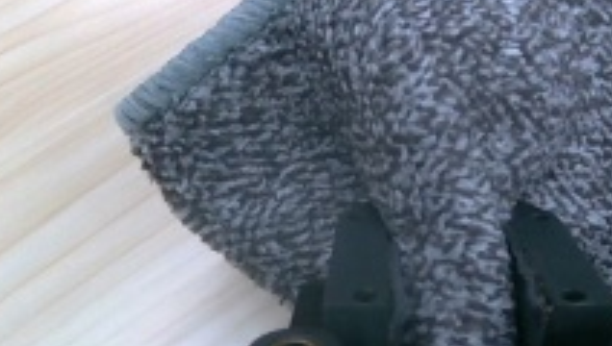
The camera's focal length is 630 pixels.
If I'm looking through this camera, how far away is the grey cloth at pixel (451, 128) in cm? Leave out the unit. 8.4
please estimate depth for the spot at (79, 324)
Answer in cm. Leave out the unit. 16.9
Tell me the distance from the viewpoint to the spot at (535, 145). Answer in cm. Leave out the unit. 8.9
The spot at (313, 157) and the spot at (59, 209): which of them is farther from the lens? spot at (59, 209)
Between the spot at (503, 82) and the spot at (111, 255), how much farther out is the latter in cm? Leave out the unit. 9.0
